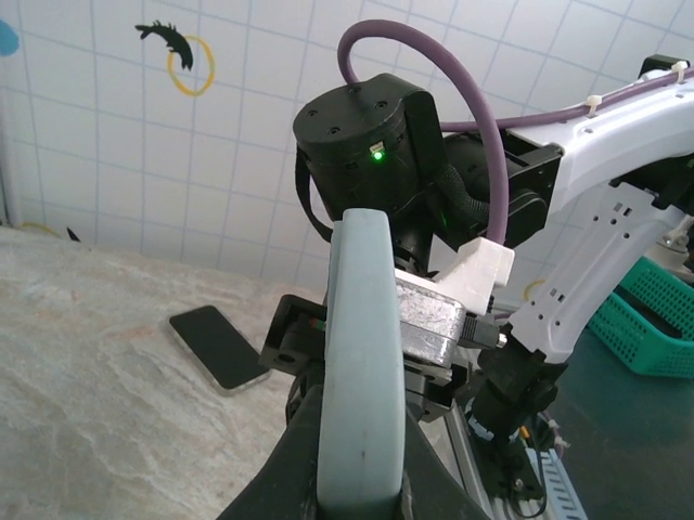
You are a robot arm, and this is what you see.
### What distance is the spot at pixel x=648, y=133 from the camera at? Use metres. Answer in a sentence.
In camera coordinates, the spot at pixel x=648, y=133 has a depth of 0.316 metres.

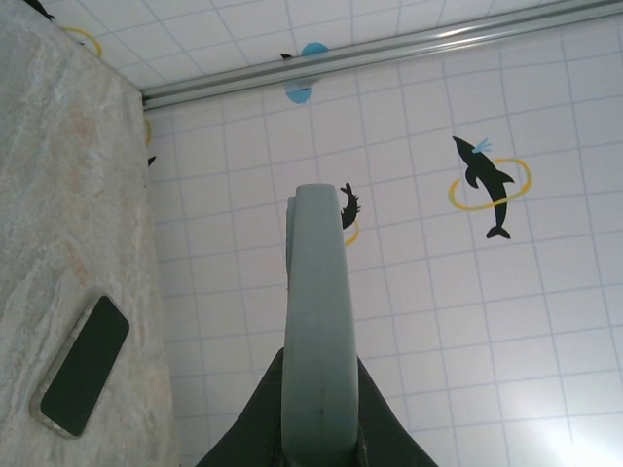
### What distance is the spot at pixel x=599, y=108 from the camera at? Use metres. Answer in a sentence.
In camera coordinates, the spot at pixel x=599, y=108 has a depth of 0.618 metres.

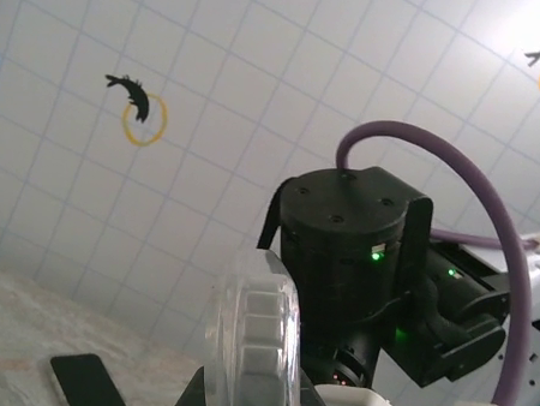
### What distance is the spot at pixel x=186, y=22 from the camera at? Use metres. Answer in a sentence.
In camera coordinates, the spot at pixel x=186, y=22 has a depth of 0.686 metres.

